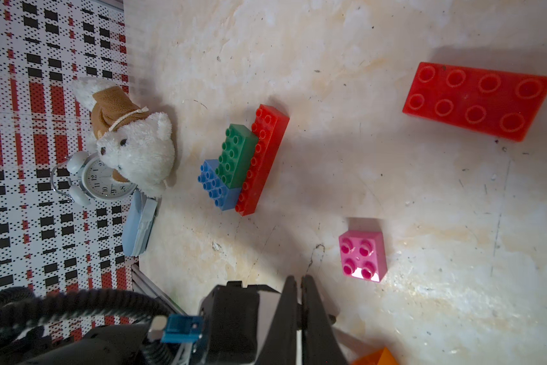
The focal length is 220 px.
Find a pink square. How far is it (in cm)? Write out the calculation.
Location: (363, 252)
Opposite edges: (341, 258), (385, 253)
Span in pixels = √((385 - 341)² + (258 - 253)²) = 44 px
True span ≈ 3.6 cm
Distance from the camera = focal length × true span / span in pixels = 220 × 3.6 / 44 = 18.0 cm
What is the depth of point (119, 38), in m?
0.646
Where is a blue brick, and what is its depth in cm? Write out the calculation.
Location: (225, 196)
Opposite edges: (201, 165), (235, 205)
Span in pixels = √((235 - 201)² + (205 - 165)²) = 52 px
True span ≈ 6.6 cm
Distance from the camera = focal length × true span / span in pixels = 220 × 6.6 / 52 = 27.9 cm
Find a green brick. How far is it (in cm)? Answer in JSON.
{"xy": [240, 142], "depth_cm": 23.5}
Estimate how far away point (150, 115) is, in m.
0.409
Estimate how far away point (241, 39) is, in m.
0.288
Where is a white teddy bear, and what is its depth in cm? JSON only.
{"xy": [133, 134], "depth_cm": 38.5}
